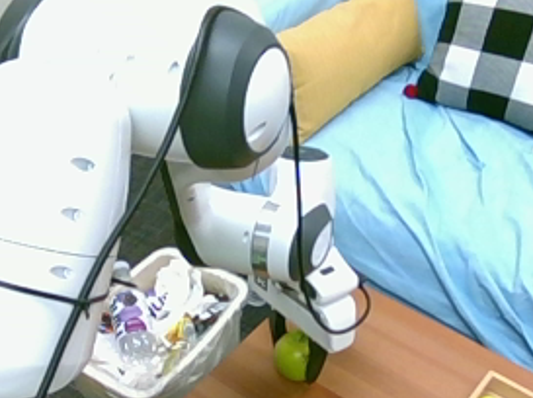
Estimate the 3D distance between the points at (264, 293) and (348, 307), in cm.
16.2
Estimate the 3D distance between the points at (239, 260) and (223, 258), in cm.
1.9
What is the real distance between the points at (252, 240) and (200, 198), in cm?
9.0
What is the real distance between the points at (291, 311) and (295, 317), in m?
0.01
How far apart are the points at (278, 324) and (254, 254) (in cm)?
25.7
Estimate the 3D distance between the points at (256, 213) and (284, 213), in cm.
3.2
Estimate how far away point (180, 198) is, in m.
0.83
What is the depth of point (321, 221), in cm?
89.0
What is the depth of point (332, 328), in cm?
99.5
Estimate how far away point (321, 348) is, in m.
1.07
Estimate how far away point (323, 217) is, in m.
0.90
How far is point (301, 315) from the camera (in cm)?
105.3
